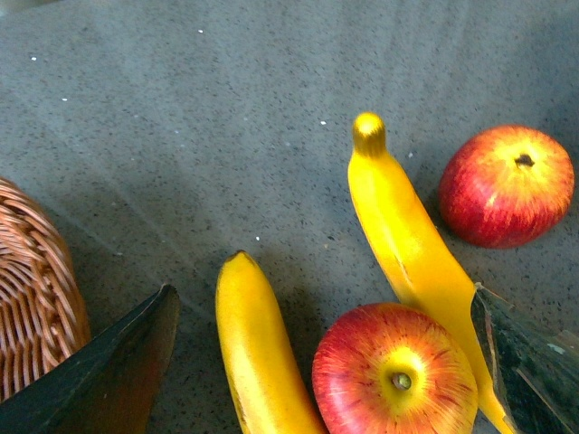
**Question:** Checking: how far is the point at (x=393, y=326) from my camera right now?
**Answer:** 6.2 inches.

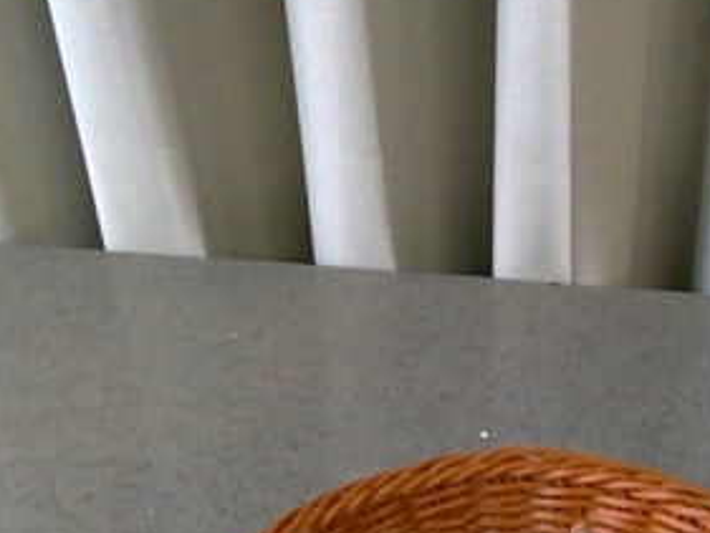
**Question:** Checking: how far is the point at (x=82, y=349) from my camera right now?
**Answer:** 24.4 inches.

